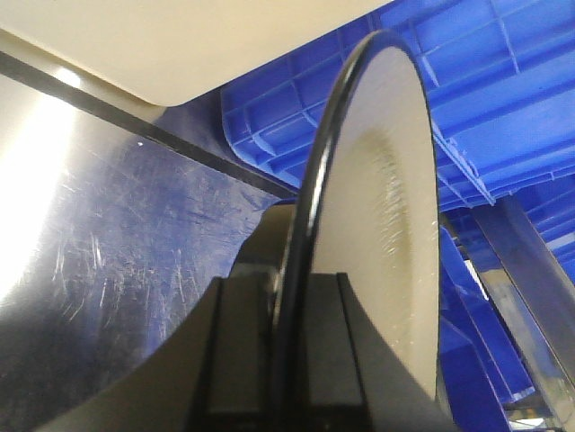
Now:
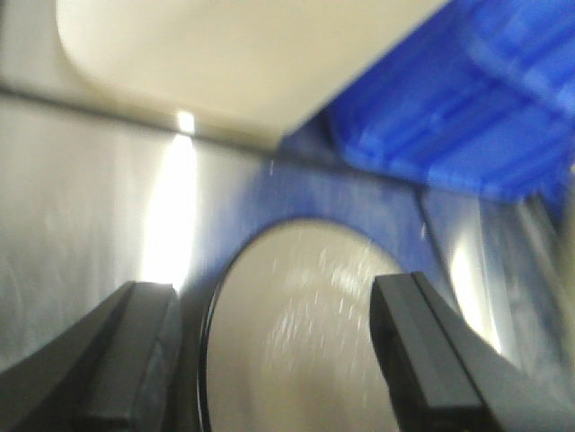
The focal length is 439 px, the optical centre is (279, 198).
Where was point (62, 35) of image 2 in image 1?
out of view
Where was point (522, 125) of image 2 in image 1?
hidden
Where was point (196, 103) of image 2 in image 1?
[53, 37]
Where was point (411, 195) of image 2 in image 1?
hidden
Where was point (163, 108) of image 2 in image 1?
[4, 32]
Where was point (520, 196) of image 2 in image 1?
hidden
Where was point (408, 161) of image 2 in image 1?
[296, 172]
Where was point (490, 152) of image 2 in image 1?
hidden
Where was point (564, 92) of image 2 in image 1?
[455, 138]
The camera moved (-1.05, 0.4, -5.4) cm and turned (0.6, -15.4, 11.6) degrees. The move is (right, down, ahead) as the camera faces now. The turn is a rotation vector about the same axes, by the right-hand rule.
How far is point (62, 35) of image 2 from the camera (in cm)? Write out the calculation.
Same point in image 1: out of view, so can't triangulate
Depth ≈ 28.8 cm
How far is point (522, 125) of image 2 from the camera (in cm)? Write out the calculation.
Same point in image 1: hidden, so can't triangulate
Depth ≈ 46.8 cm
